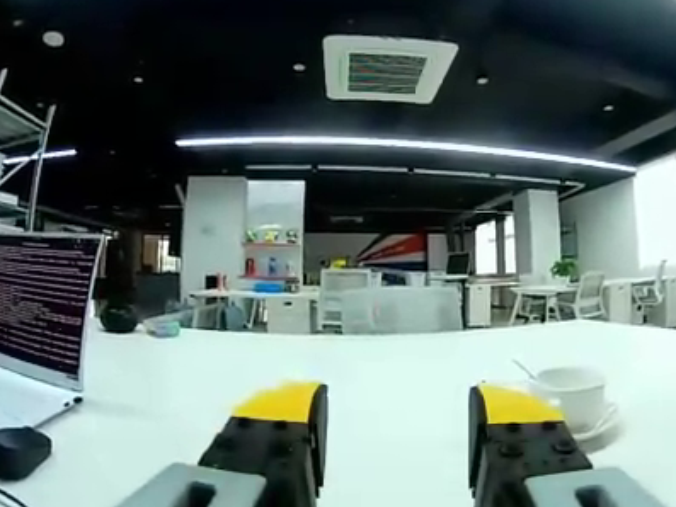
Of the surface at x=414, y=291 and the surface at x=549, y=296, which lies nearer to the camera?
surface at x=414, y=291
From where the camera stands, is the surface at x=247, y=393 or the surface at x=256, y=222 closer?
surface at x=247, y=393
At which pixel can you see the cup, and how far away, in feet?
x=567, y=393, 1.0 ft
